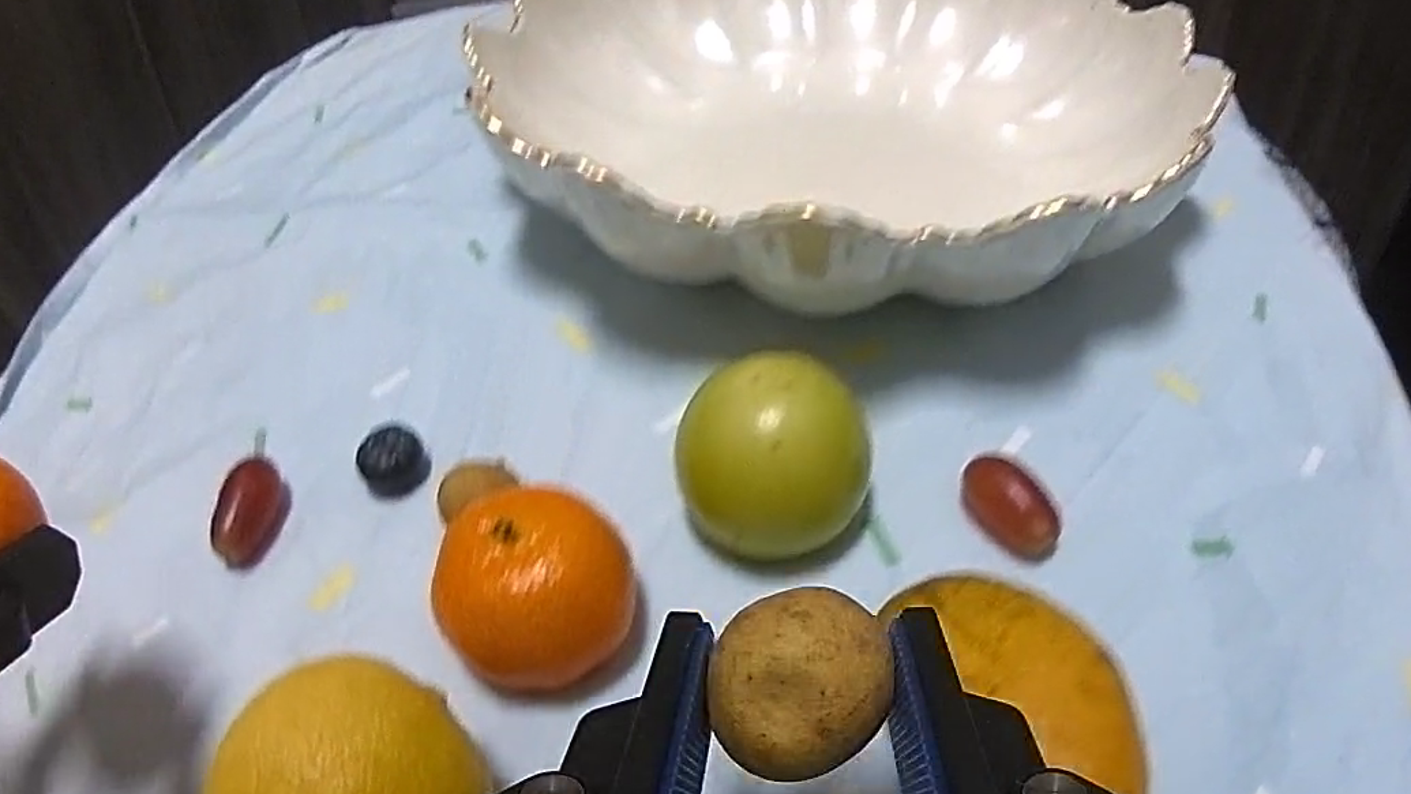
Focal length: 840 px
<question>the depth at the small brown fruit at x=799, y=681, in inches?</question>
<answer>3.8 inches.</answer>
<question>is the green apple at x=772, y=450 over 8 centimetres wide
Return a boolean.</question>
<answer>False</answer>
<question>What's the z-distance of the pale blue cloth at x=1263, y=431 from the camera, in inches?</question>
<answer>9.1 inches.</answer>
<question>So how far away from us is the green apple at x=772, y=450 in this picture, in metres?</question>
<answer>0.186 metres.</answer>
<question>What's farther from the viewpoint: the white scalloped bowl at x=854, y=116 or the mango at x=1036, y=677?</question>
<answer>The white scalloped bowl.</answer>
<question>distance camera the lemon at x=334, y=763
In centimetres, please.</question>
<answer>12.0 centimetres.</answer>
